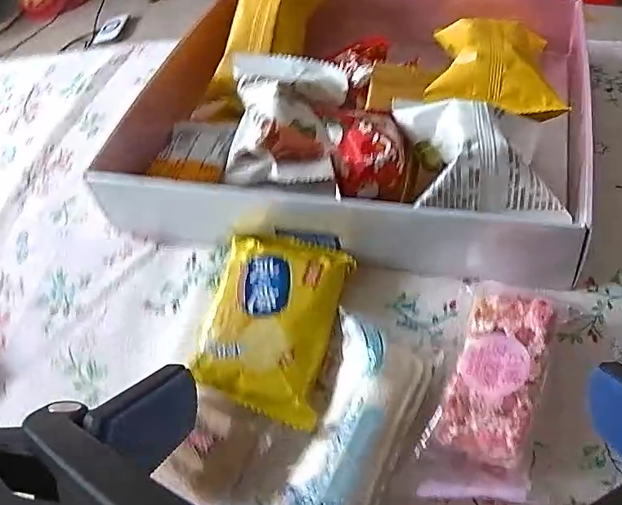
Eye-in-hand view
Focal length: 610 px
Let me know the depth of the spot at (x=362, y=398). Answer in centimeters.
22.3

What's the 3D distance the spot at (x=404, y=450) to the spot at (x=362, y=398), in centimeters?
2.5

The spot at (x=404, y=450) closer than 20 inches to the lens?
yes

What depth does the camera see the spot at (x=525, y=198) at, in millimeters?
254

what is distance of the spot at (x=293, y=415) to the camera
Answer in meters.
0.237

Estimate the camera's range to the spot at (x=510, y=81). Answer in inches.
11.1

